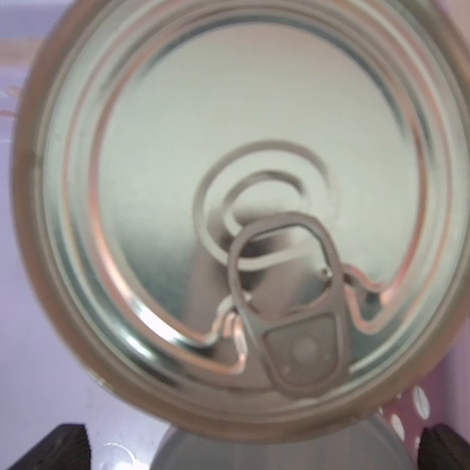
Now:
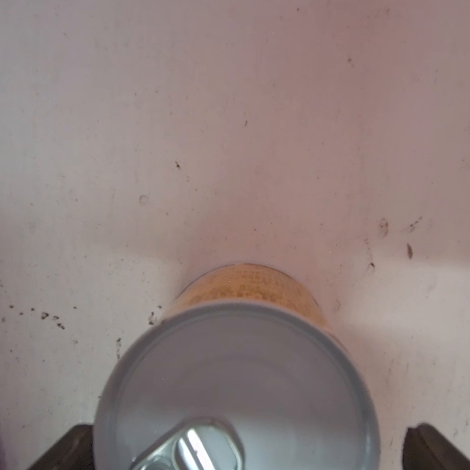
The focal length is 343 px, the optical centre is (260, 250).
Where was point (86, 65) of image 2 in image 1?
out of view
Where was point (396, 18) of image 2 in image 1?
out of view
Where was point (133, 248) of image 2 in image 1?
out of view
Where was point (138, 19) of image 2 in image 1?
out of view
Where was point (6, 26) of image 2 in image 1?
out of view
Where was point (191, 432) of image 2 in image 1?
out of view
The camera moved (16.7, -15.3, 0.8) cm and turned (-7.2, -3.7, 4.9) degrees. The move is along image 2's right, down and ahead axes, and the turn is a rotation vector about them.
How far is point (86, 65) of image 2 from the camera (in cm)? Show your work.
Match in image 1: out of view, so can't triangulate
Estimated depth: about 13.9 cm
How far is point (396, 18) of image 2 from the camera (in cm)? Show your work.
Match in image 1: out of view, so can't triangulate
Estimated depth: about 13.6 cm
